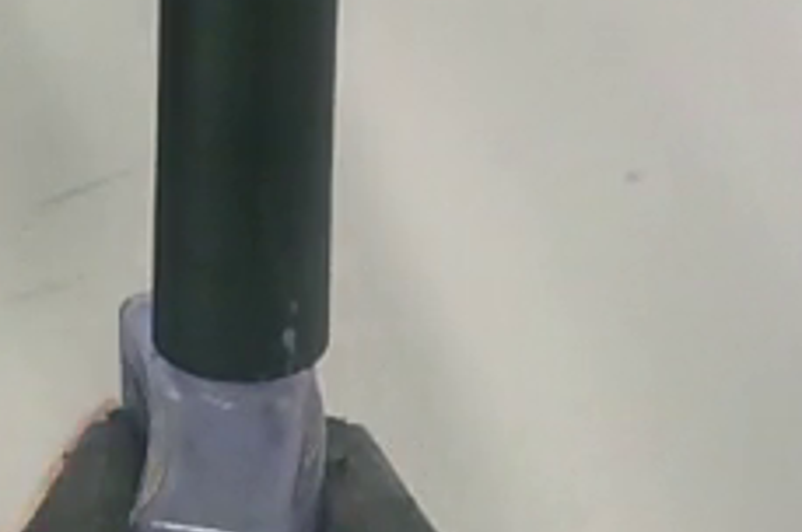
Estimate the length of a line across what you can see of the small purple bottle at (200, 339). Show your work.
True size ≈ 1.9 cm
Edges: (123, 338), (323, 343)
Size in pixels = √((323 − 123)² + (343 − 338)²) = 200 px
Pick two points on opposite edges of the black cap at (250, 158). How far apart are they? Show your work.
True size ≈ 1.4 cm
Edges: (159, 156), (331, 161)
Size in pixels = √((331 − 159)² + (161 − 156)²) = 172 px
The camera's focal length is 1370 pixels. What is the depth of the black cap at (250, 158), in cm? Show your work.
Depth = focal length × true size / size in pixels = 1370 × 1.4 / 172 = 11.2 cm
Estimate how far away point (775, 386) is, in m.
0.468
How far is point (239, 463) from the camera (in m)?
0.115
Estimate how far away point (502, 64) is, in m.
0.557
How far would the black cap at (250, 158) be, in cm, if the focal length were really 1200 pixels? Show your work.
Depth = focal length × true size / size in pixels = 1200 × 1.4 / 172 = 9.8 cm
